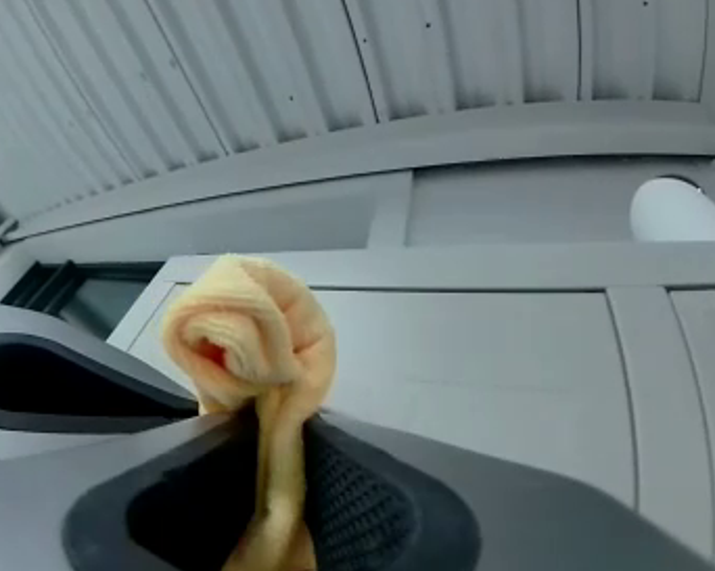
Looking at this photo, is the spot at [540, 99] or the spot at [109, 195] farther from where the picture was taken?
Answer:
The spot at [109, 195].
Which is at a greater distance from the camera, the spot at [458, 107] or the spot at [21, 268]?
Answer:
The spot at [21, 268].
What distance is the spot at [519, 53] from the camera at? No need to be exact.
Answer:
About 89 cm.
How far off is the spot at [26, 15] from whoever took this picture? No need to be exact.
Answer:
About 72 cm.
